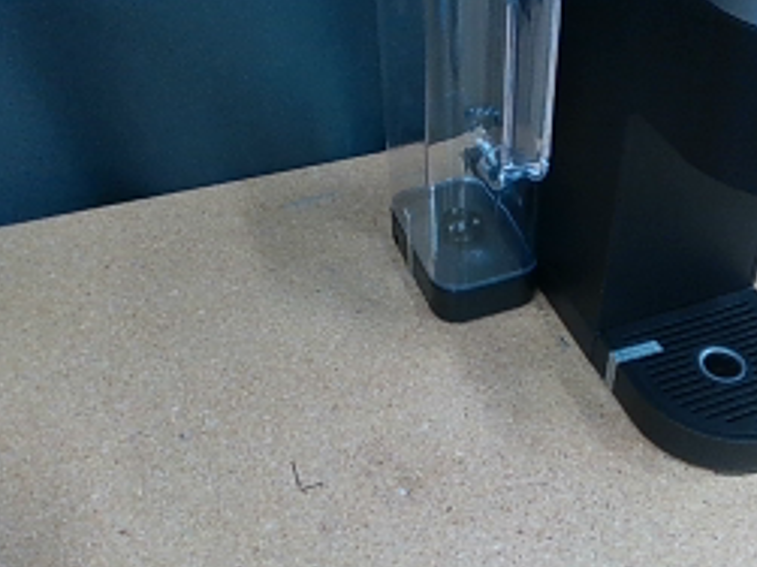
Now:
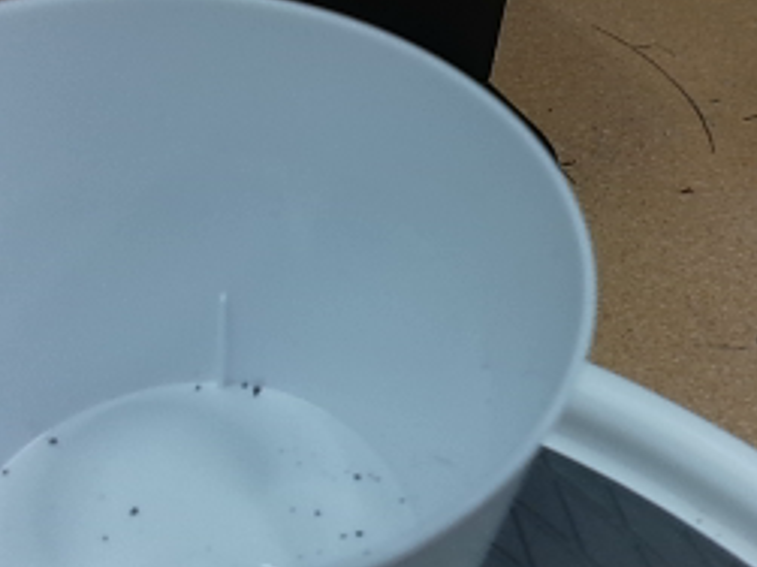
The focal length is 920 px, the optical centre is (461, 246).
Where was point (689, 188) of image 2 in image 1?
out of view
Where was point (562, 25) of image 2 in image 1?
out of view
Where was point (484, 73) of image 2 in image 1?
[750, 282]
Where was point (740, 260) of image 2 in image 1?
out of view
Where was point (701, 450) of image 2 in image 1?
out of view
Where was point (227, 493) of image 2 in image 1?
out of view
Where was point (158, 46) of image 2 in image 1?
out of view
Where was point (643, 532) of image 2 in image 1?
out of view
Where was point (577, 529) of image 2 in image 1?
out of view
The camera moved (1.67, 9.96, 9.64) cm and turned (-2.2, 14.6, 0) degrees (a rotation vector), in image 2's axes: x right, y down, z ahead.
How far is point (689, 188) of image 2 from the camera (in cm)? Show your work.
Same point in image 1: out of view, so can't triangulate
Estimated depth ≈ 55.1 cm
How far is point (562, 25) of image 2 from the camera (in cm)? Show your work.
Same point in image 1: out of view, so can't triangulate
Estimated depth ≈ 67.7 cm
